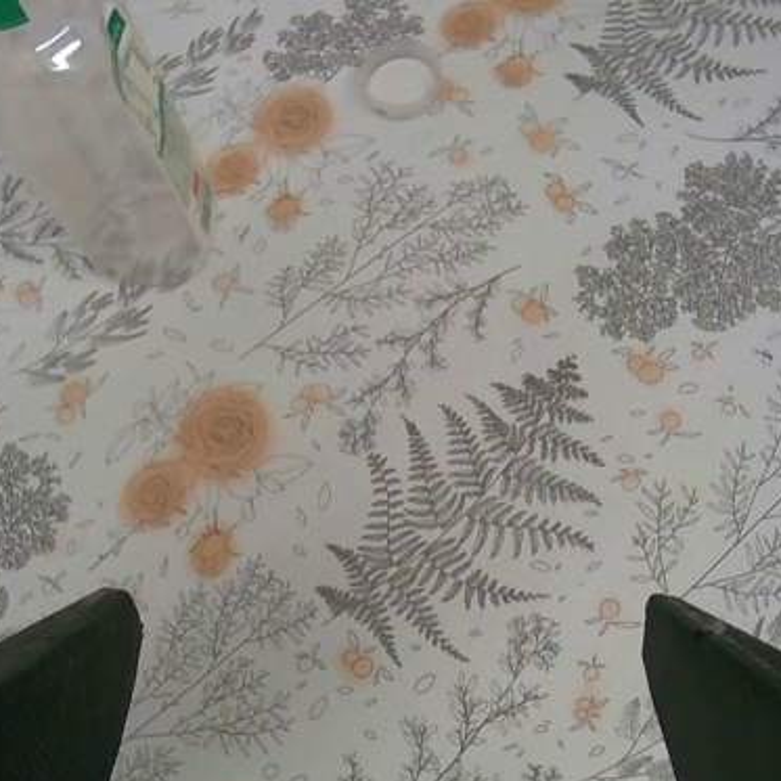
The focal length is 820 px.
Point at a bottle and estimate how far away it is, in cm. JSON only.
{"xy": [59, 82], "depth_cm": 28.1}
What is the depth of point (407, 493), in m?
0.36
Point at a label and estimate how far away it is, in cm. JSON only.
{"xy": [143, 88], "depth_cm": 31.6}
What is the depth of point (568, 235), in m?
0.39
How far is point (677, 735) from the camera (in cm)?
13.1
